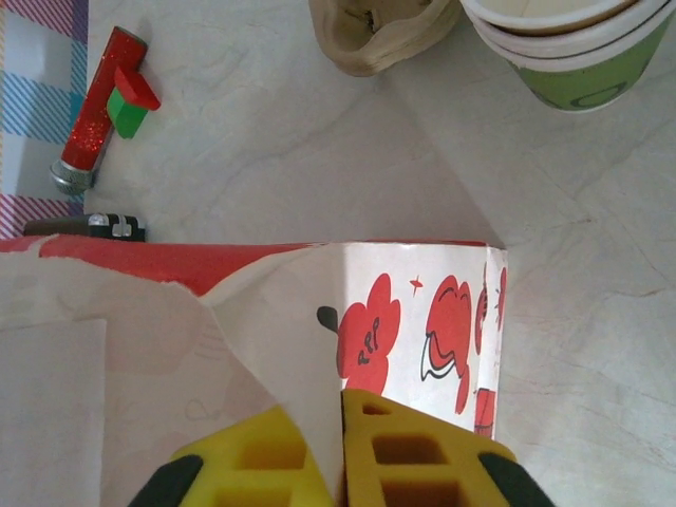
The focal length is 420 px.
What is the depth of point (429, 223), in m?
0.315
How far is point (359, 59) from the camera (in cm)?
28.7
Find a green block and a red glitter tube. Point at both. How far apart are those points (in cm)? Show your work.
Green block: at (128, 116), depth ≈ 50.8 cm
Red glitter tube: at (71, 171), depth ≈ 54.6 cm
Difference in the image plane ≈ 11.2 cm
Depth difference = 54.6 − 50.8 = 3.8 cm
Straight-line distance = √(difference in the image plane² + depth difference²) = √(11.2² + 3.8²) = 11.8 cm
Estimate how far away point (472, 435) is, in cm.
6.8
